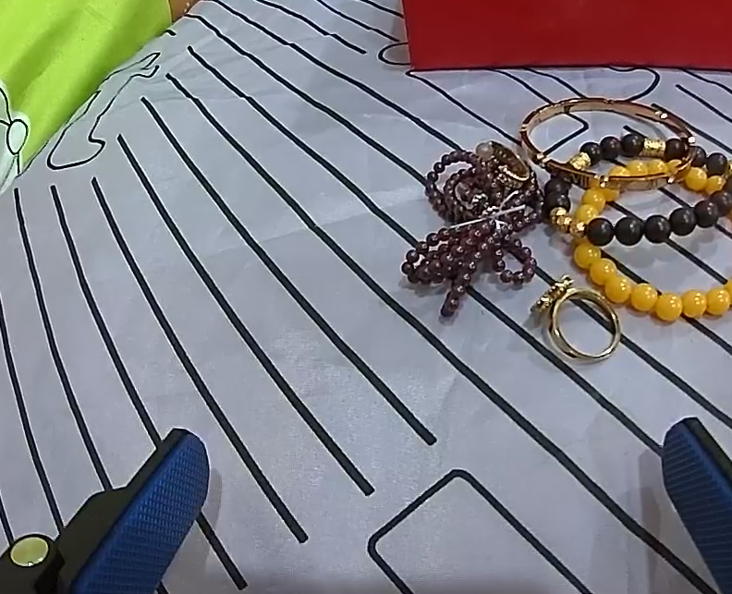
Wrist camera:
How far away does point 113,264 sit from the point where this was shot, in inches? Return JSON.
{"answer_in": 7.2}
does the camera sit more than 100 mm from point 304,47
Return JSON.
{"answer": true}
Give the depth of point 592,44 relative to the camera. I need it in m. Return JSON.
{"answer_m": 0.198}
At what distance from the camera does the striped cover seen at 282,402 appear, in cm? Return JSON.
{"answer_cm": 14.3}
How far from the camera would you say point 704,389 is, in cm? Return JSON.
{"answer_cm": 12.2}
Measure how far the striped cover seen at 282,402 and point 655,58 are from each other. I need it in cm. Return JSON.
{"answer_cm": 19.5}
